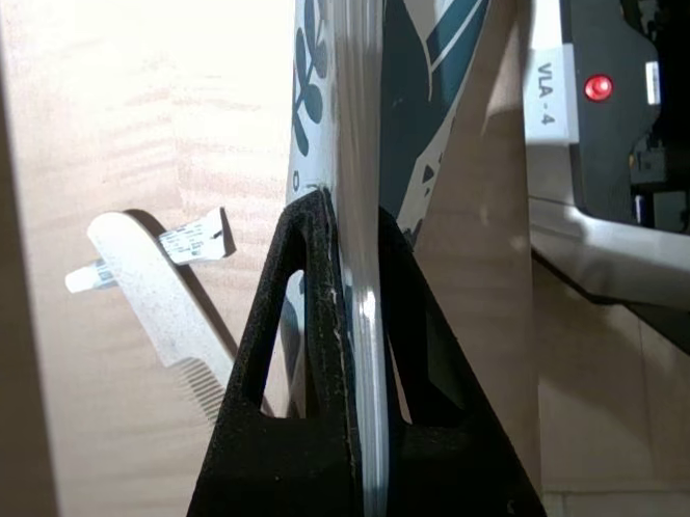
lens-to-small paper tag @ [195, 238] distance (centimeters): 25.5
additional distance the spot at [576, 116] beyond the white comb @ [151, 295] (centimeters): 44.2
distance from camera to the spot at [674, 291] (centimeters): 71.3
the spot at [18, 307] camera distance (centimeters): 28.4
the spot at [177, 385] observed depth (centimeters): 27.6
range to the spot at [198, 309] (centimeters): 25.5
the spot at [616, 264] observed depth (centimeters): 71.3
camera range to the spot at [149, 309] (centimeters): 25.6
